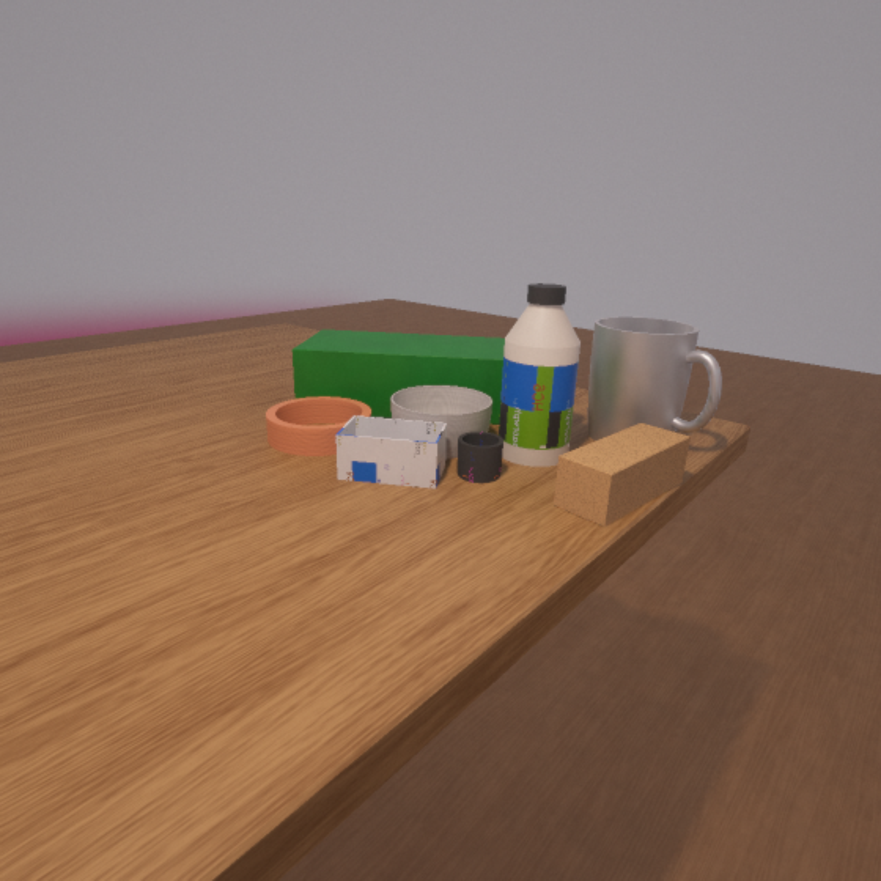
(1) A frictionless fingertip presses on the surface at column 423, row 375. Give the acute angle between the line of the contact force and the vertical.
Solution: ~90°
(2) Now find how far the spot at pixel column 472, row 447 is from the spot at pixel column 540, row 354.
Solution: ~9 cm
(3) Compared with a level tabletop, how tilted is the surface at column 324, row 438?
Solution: ~90°
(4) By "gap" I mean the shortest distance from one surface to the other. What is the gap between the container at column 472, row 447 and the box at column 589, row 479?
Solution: ~6 cm
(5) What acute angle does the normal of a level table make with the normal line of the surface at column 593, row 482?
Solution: ~90°
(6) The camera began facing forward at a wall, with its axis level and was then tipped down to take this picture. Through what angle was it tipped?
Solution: ~21°
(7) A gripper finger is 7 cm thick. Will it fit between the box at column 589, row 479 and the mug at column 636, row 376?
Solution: No
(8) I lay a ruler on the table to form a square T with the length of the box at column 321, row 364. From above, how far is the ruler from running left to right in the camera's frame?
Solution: ~85°
